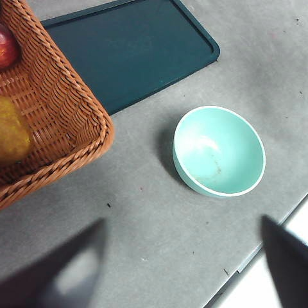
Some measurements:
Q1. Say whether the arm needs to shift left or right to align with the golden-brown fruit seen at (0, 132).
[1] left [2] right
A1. 1

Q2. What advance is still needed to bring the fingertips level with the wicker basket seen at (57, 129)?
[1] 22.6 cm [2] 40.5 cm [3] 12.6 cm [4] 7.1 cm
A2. 1

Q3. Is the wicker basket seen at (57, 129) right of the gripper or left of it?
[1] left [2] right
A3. 1

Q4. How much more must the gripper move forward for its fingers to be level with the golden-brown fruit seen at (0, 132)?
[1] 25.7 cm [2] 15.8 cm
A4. 2

